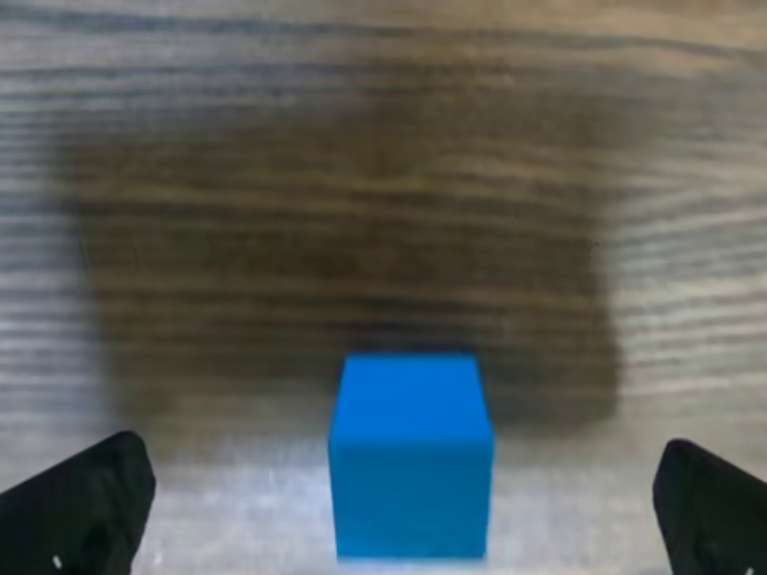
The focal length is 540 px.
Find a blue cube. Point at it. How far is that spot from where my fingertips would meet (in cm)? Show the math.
Where the fingertips would meet: at (403, 466), depth ~ 9.9 cm
Blue cube: at (411, 444), depth ~ 8.2 cm
Ahead = object depth - fingertip depth = 8.2 - 9.9 = -1.7 cm
Right of the fingertips ~ 0.1 cm
Down from the fingertips ~ -0.9 cm
Straight-line distance = sqrt(ahead**2 + right**2 + down**2) = sqrt((-1.7)**2 + 0.1**2 + (-0.9)**2) = 1.9 cm
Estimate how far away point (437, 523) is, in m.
0.087
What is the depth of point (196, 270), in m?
0.098
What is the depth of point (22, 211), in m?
0.094
